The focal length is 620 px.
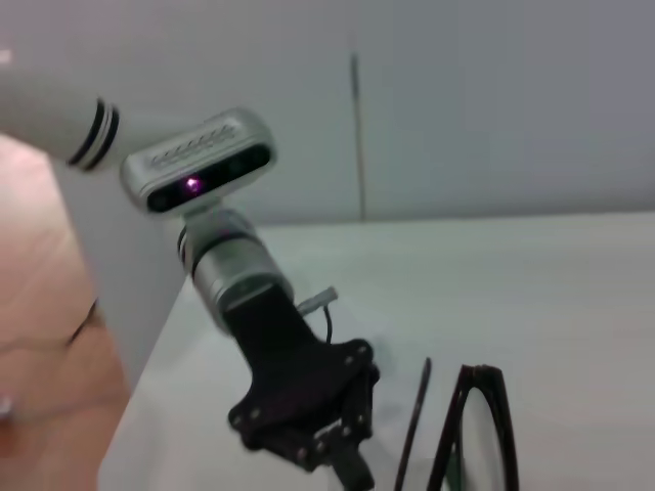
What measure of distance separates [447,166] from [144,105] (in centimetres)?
37.1

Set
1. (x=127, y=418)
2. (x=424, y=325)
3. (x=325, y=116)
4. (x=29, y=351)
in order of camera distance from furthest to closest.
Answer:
(x=29, y=351) > (x=325, y=116) > (x=424, y=325) > (x=127, y=418)

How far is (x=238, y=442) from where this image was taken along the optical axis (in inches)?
18.87

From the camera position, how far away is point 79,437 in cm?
119.9

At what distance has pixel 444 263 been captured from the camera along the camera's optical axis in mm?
681

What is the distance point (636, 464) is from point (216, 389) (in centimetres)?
32.9

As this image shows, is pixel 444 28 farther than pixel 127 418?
Yes

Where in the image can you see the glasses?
(471, 435)

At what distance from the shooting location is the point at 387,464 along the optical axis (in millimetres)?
459

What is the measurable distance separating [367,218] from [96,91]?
36.1 cm

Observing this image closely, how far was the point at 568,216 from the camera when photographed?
2.523ft

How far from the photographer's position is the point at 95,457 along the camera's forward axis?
1.156 m

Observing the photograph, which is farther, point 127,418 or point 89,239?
point 89,239

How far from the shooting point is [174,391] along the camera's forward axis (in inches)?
20.70

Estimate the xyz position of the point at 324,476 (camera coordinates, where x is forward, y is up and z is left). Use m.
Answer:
(0.453, -0.166, 0.007)

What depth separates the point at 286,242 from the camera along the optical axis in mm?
724

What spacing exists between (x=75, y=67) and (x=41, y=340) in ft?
3.089

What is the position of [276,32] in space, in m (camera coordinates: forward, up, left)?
(0.680, 0.235, 0.063)
